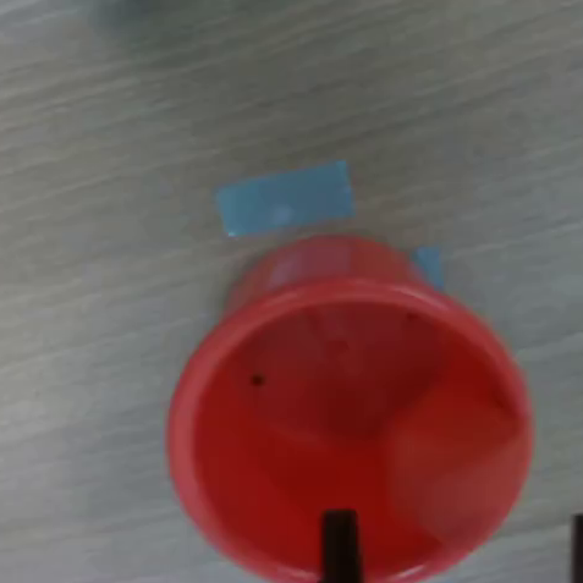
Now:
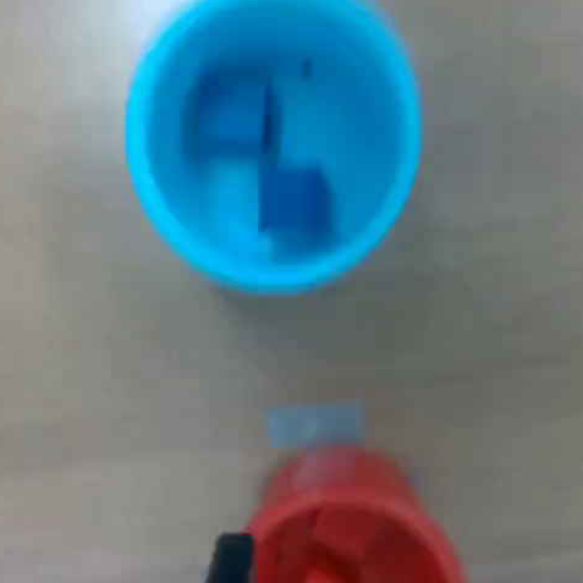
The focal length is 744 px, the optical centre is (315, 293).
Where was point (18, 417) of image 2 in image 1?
out of view
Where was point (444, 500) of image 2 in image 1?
[473, 283]
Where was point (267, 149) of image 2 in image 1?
out of view
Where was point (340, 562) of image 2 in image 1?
[345, 382]
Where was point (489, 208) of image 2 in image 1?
out of view
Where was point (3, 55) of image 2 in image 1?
out of view
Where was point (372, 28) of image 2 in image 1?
out of view
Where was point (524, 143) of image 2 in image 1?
out of view
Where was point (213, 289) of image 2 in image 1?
[100, 17]
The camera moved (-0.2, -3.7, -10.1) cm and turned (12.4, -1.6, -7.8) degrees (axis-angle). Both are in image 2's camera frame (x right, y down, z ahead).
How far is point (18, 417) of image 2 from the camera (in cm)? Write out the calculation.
In image 1: out of view, so can't triangulate
Depth by eye ≈ 34.9 cm
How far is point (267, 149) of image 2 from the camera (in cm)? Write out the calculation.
In image 1: out of view, so can't triangulate
Depth by eye ≈ 31.5 cm
